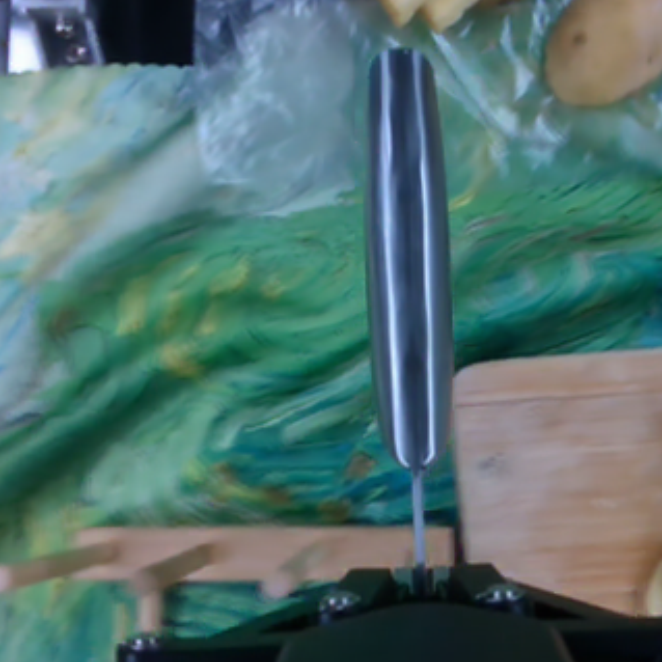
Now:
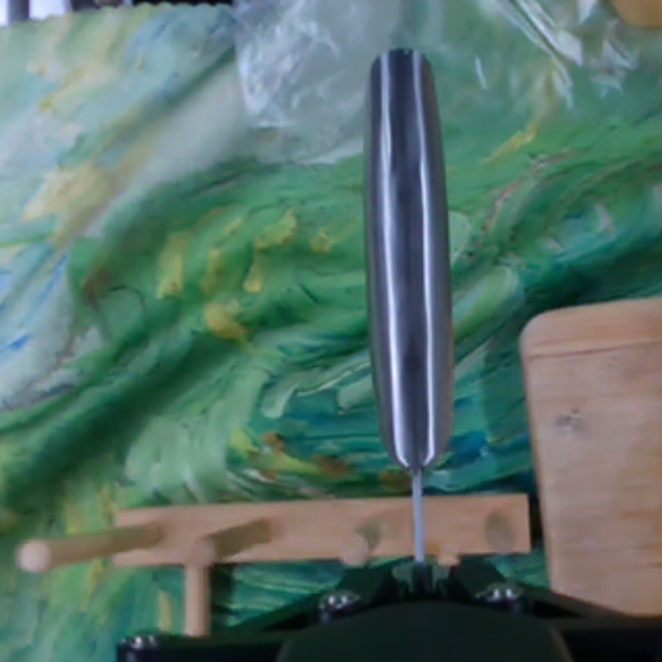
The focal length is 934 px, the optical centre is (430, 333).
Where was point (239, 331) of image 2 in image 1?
[195, 368]
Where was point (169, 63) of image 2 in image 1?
[136, 118]
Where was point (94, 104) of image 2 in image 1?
[67, 153]
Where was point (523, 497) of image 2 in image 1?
[448, 530]
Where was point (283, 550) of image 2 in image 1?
[230, 571]
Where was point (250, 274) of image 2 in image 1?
[205, 317]
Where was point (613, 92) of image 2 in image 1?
[543, 164]
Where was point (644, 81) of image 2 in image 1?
[572, 156]
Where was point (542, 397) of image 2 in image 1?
[468, 441]
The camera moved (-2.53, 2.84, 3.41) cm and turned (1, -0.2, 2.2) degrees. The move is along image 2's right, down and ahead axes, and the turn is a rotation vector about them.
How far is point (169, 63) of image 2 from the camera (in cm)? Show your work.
In image 1: (136, 118)
Lens distortion: small
With the camera's turn undone = (136, 118) rotated by (-1, 0.2, -2.2) degrees = (133, 147)
Disparity in y = 147 - 63 = 84 px
Pixels from centre = 147 - 333 = -186 px
Depth = (focal length · move down - pixels from centre · move ahead) / disparity = (934 · 2.84 - (-186) · 3.41) / 84 = (2652.56 - (-634.26)) / 84 = 3286.82 / 84 = 39.1 cm
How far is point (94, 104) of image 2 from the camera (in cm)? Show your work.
In image 1: (67, 153)
Lens distortion: small
With the camera's turn undone = (67, 153) rotated by (-1, 0.2, -2.2) degrees = (66, 184)
Disparity in y = 184 - 104 = 80 px
Pixels from centre = 184 - 333 = -149 px
Depth = (focal length · move down - pixels from centre · move ahead) / disparity = (934 · 2.84 - (-149) · 3.41) / 80 = (2652.56 - (-508.09)) / 80 = 3160.65 / 80 = 39.5 cm
